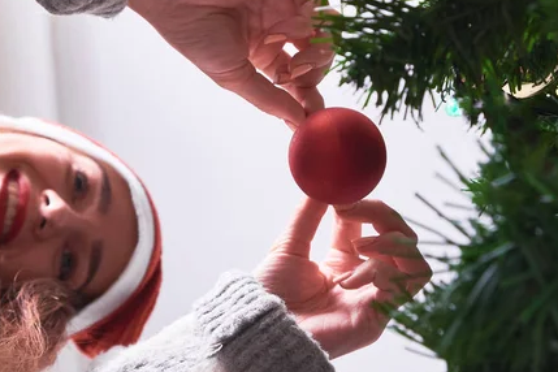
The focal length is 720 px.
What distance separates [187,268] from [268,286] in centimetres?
54

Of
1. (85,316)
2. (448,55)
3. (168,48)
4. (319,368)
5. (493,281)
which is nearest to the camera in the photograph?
(493,281)

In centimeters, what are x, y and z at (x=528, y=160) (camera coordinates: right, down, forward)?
(8, -1, 23)

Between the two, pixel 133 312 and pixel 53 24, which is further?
pixel 53 24

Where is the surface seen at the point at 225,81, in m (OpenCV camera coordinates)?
(-0.05, -0.09, 0.62)

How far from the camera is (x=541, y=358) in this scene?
21cm

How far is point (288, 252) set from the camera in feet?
2.03

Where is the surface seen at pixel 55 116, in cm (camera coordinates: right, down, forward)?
(-37, -12, 119)

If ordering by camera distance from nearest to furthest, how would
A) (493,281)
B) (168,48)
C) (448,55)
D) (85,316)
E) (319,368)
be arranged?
1. (493,281)
2. (448,55)
3. (319,368)
4. (85,316)
5. (168,48)

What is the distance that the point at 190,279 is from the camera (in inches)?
44.7

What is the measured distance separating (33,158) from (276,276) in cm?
25

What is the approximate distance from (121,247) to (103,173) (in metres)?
0.08

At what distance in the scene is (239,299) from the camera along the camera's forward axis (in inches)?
22.4

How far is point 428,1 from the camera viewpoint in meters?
0.33

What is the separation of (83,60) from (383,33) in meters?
0.96

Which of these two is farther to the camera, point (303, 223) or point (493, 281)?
point (303, 223)

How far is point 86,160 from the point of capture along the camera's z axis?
70cm

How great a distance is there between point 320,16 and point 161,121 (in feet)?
2.78

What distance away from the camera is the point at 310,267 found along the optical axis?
626 mm

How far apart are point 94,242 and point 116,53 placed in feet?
1.89

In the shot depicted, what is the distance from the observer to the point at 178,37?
0.60m

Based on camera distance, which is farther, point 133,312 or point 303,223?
point 133,312

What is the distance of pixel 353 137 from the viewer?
1.43 feet
